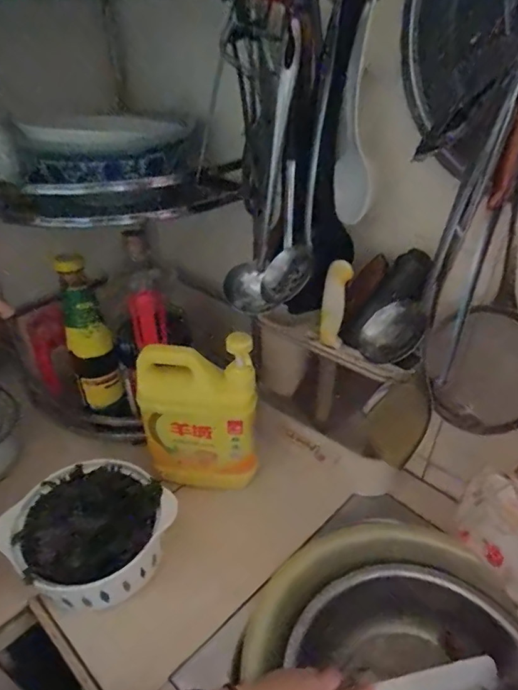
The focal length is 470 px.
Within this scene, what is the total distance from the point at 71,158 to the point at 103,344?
9.60 inches

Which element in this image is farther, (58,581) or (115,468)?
(115,468)

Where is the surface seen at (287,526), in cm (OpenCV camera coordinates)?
(4.0, 25.6, 62.6)

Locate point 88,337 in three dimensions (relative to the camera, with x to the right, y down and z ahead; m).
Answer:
(-0.241, -0.006, 0.668)

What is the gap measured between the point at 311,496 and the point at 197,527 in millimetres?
171

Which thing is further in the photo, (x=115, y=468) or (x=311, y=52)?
(x=115, y=468)

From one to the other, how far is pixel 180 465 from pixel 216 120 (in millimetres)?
416

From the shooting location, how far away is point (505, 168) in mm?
363

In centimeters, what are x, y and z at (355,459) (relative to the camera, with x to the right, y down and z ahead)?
(13.4, 16.2, 63.3)

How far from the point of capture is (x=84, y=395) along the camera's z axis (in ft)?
2.327

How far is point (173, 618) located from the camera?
584 millimetres

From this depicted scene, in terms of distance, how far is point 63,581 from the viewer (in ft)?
1.547

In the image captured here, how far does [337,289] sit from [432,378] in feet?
0.480

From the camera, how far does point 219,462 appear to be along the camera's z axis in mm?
604

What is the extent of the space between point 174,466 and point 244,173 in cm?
38.8

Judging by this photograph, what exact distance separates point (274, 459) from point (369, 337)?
11.22 inches

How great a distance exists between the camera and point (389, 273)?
522 mm

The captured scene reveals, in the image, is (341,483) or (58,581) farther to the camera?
(341,483)

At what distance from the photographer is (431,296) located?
41.5 cm

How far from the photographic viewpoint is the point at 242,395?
55.8cm

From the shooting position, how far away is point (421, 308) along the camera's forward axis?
421mm

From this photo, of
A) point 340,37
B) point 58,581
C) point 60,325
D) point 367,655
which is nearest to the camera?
point 340,37

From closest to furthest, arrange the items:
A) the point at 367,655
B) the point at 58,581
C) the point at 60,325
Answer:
1. the point at 58,581
2. the point at 367,655
3. the point at 60,325
